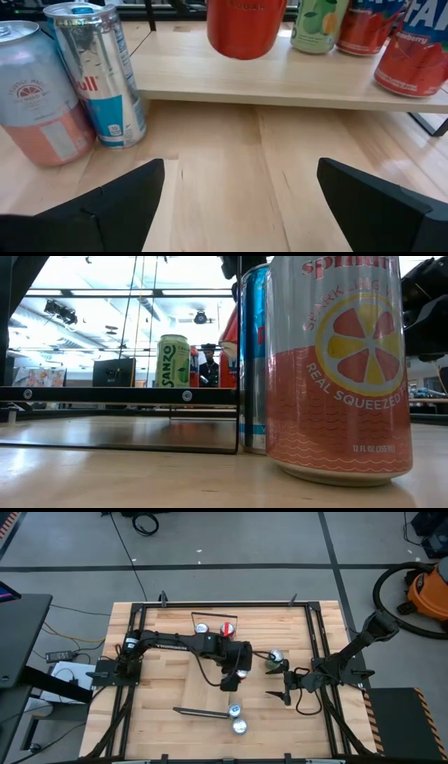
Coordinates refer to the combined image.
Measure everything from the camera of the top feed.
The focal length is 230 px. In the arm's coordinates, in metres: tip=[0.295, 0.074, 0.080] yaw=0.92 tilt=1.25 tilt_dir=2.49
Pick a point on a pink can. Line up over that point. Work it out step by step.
Pink can: at (42, 105)
Spot straight below the gripper: (234, 251)
Offset right in the picture: about -0.158 m
Offset up in the picture: about 0.080 m
Picture right, in the arm's axes = (cos(yaw), sin(yaw)) = (cos(0.92), sin(0.92)) = (0.606, 0.796)
Picture up, in the arm's axes = (-sin(yaw), cos(yaw)) = (-0.796, 0.606)
Move = offset right * picture right + offset up * picture up = -0.158 * (0.606, 0.796) + 0.080 * (-0.796, 0.606) = (-0.159, -0.077) m
Target = tip + move = (0.295, 0.074) + (-0.159, -0.077) = (0.136, -0.003) m
Distance to move = sqrt((-0.159)^2 + (-0.077)^2) = 0.177 m
Lined up before moving (within 0.02 m)? 0.177 >= 0.02, so no
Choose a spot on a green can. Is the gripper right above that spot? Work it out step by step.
Green can: at (316, 25)
Spot straight below the gripper: (234, 251)
Offset right in the picture: about 0.116 m
Offset up in the picture: about 0.258 m
Picture right, in the arm's axes = (cos(yaw), sin(yaw)) = (cos(0.92), sin(0.92)) = (0.606, 0.796)
Picture up, in the arm's axes = (-sin(yaw), cos(yaw)) = (-0.796, 0.606)
Move = offset right * picture right + offset up * picture up = 0.116 * (0.606, 0.796) + 0.258 * (-0.796, 0.606) = (-0.135, 0.249) m
Target = tip + move = (0.295, 0.074) + (-0.135, 0.249) = (0.160, 0.323) m
Distance to move = sqrt((-0.135)^2 + 0.249^2) = 0.283 m
Lined up (within 0.02 m)? 0.283 >= 0.02, so no
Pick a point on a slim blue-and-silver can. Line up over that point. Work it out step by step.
Slim blue-and-silver can: at (101, 77)
Spot straight below the gripper: (234, 251)
Offset right in the picture: about -0.113 m
Offset up in the picture: about 0.102 m
Picture right, in the arm's axes = (cos(yaw), sin(yaw)) = (cos(0.92), sin(0.92)) = (0.606, 0.796)
Picture up, in the arm's axes = (-sin(yaw), cos(yaw)) = (-0.796, 0.606)
Move = offset right * picture right + offset up * picture up = -0.113 * (0.606, 0.796) + 0.102 * (-0.796, 0.606) = (-0.150, -0.028) m
Target = tip + move = (0.295, 0.074) + (-0.150, -0.028) = (0.145, 0.046) m
Distance to move = sqrt((-0.150)^2 + (-0.028)^2) = 0.153 m
Lined up before moving (within 0.02 m)? 0.153 >= 0.02, so no
